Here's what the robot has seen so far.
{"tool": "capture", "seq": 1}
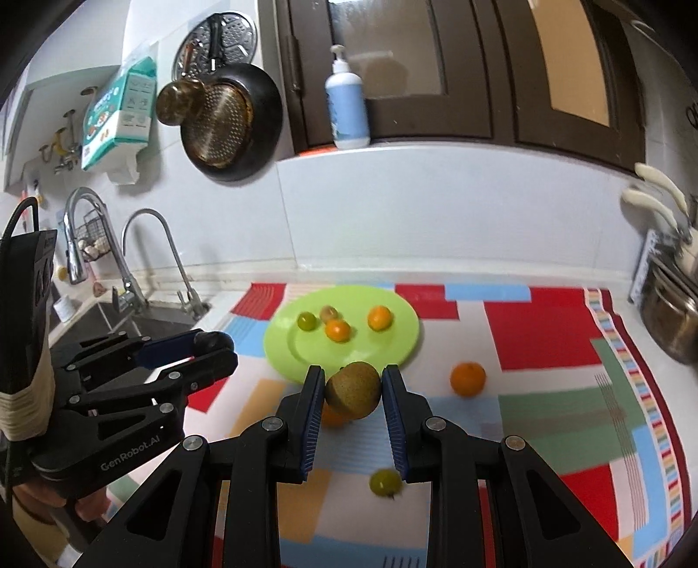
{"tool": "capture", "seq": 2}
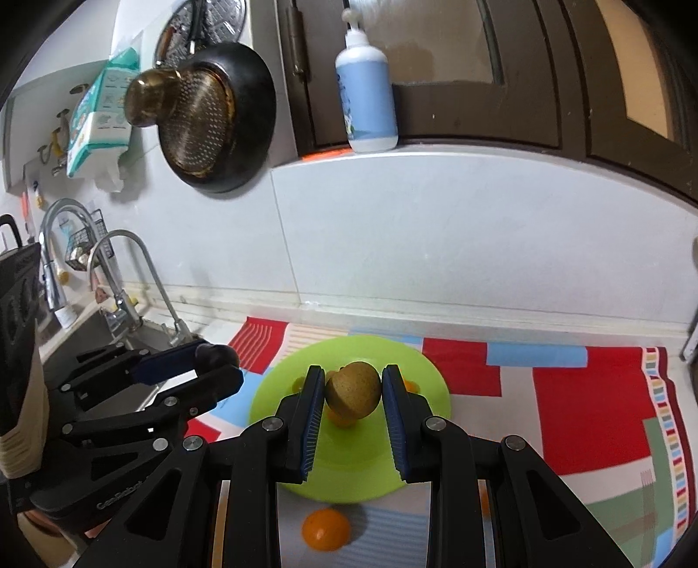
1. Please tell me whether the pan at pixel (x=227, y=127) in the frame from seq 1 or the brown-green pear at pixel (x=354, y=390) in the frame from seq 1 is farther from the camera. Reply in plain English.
In terms of distance to the camera, between the pan at pixel (x=227, y=127) in the frame from seq 1 and the brown-green pear at pixel (x=354, y=390) in the frame from seq 1 the larger belongs to the pan.
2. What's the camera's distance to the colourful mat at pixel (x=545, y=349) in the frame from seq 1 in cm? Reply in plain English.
The colourful mat at pixel (x=545, y=349) in the frame from seq 1 is at a depth of 29.9 centimeters.
